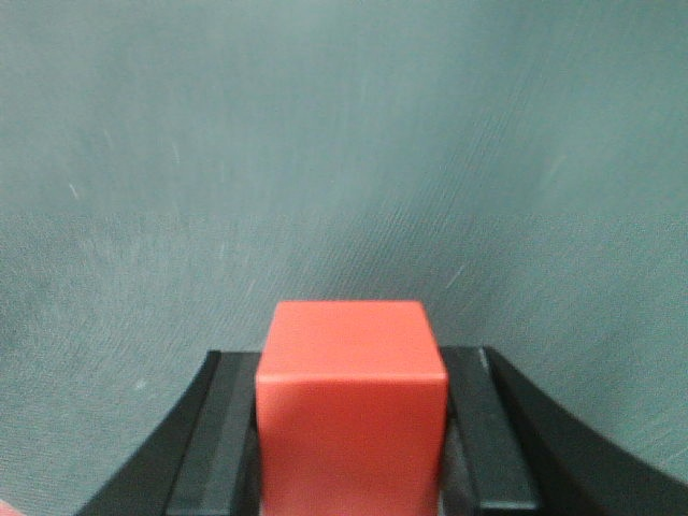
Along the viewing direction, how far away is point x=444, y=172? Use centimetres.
26.7 centimeters
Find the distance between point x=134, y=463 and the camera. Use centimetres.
7.8 centimeters
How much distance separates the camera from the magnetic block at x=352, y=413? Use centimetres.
9.1 centimeters
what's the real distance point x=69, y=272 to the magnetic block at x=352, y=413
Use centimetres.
23.5 centimeters
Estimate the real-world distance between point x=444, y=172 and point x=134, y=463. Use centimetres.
21.5 centimeters
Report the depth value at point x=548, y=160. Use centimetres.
26.0 centimeters
